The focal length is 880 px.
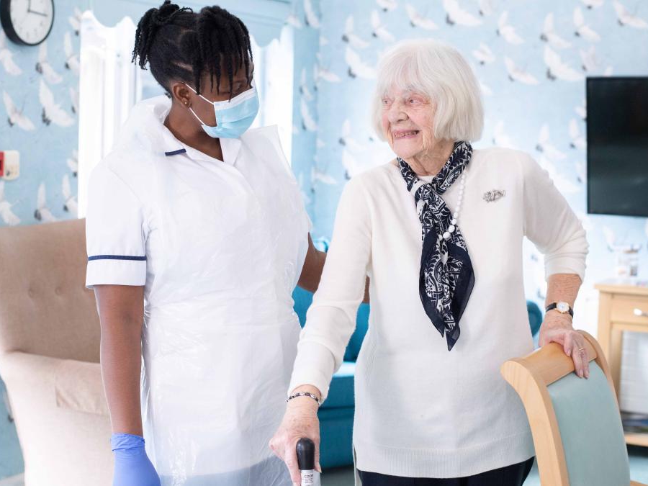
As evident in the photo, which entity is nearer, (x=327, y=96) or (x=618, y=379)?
(x=618, y=379)

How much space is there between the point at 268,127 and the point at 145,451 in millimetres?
705

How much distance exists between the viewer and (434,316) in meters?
1.42

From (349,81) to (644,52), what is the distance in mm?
1571

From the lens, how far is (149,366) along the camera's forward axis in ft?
5.19

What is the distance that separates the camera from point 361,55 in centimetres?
497

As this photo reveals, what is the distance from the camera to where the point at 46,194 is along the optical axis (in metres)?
3.35

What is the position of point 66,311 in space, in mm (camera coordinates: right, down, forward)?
(-895, 238, 3055)

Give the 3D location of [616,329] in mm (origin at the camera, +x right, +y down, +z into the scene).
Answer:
(1306, 386, 3984)

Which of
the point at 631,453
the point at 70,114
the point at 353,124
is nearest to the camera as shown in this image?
the point at 70,114

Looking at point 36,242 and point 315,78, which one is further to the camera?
point 315,78

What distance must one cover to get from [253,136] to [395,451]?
67 centimetres

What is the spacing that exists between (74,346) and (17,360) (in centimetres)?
28

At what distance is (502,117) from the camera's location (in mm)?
4626

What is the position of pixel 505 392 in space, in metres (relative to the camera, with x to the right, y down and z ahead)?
(0.31, 0.25, 1.50)

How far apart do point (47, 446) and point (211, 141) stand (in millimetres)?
1517

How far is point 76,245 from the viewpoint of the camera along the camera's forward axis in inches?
124

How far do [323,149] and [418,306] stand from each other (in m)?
3.73

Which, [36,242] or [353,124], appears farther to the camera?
[353,124]

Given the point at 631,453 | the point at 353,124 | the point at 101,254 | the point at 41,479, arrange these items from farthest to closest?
the point at 353,124 → the point at 631,453 → the point at 41,479 → the point at 101,254

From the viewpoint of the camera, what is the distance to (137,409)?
1.50 meters

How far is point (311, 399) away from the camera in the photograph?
1.28m

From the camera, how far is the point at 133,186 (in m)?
1.50
